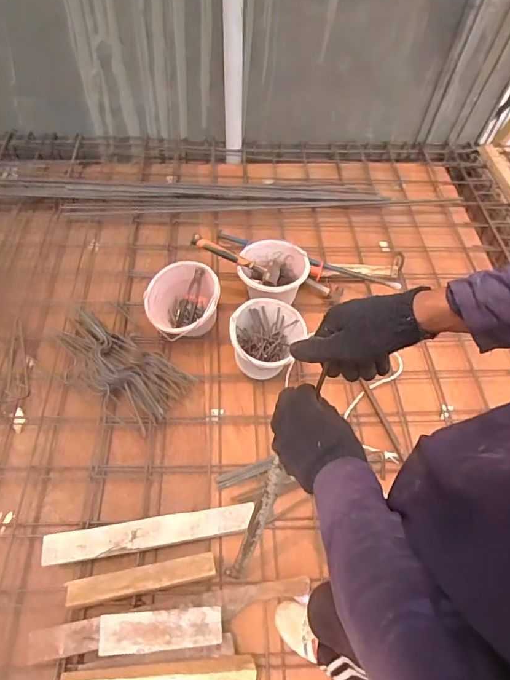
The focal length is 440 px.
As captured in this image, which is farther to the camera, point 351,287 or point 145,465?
point 351,287

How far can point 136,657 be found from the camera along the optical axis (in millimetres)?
925

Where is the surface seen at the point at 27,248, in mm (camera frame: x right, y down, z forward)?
(-940, -377, 1814)

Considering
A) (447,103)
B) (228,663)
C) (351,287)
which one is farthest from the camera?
(447,103)

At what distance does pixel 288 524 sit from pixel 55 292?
1193 mm

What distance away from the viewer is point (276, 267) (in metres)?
1.53

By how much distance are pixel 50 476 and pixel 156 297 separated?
25.14 inches

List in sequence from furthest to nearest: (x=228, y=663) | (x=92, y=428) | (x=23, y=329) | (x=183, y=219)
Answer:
(x=183, y=219) > (x=23, y=329) > (x=92, y=428) > (x=228, y=663)

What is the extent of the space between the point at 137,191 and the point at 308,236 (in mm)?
786

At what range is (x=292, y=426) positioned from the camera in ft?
1.56

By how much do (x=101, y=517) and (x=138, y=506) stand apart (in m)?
0.10

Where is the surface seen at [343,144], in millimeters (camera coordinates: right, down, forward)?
(456, -1011, 2309)

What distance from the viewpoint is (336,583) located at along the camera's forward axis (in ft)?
1.21

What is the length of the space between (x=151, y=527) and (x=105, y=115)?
207.0 centimetres

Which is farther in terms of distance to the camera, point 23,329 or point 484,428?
point 23,329

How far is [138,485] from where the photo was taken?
4.032ft

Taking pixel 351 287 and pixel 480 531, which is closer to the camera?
pixel 480 531

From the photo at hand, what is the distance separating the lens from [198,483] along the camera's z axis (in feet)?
4.08

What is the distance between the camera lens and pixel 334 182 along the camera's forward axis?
82.35 inches

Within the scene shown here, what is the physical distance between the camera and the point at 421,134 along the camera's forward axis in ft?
7.76

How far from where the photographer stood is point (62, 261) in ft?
5.79

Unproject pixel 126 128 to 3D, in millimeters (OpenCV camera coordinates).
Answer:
(-683, -1118, 2346)

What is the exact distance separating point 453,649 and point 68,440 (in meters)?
1.27
